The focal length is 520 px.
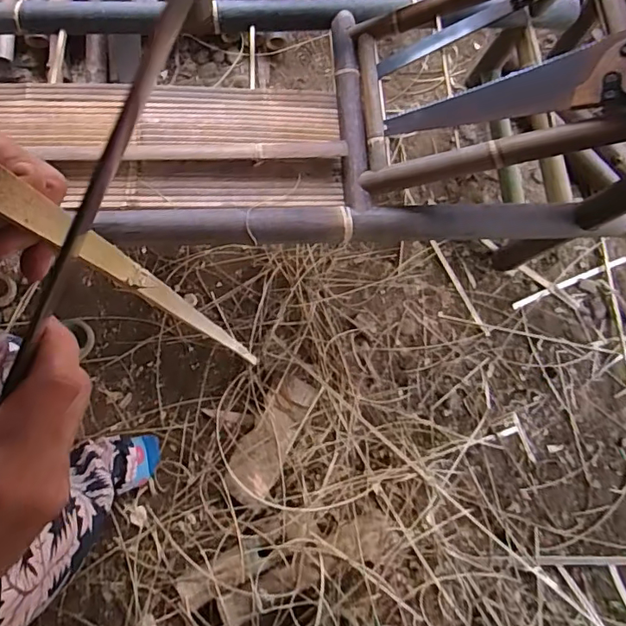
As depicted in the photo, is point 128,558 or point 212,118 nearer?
point 212,118

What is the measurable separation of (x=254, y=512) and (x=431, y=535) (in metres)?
0.383

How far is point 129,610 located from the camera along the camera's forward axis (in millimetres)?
1160

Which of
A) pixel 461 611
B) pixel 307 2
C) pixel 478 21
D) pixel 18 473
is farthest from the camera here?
pixel 461 611

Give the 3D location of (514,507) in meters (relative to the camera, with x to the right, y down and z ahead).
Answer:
(0.422, 0.406, 1.334)

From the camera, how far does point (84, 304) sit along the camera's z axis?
1238 mm

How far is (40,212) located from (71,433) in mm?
99

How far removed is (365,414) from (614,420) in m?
0.583

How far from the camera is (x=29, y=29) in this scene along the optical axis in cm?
100.9

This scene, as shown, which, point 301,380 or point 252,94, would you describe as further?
point 301,380

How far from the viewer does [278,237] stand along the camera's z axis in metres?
1.010

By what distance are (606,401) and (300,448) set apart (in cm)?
73.3

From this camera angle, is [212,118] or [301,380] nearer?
[212,118]

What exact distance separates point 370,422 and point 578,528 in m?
0.492

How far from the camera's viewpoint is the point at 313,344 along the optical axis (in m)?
1.299

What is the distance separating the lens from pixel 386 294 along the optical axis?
1361 millimetres

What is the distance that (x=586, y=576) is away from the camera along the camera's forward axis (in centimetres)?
134.0

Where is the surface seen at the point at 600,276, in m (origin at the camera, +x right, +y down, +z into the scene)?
(0.699, -0.110, 1.441)

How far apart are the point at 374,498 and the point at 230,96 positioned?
0.929 metres

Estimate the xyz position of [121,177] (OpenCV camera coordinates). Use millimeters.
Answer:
(-386, -272, 966)

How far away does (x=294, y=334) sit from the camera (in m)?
1.301

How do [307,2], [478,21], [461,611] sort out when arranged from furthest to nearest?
[461,611]
[307,2]
[478,21]

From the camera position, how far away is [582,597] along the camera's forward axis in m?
1.292
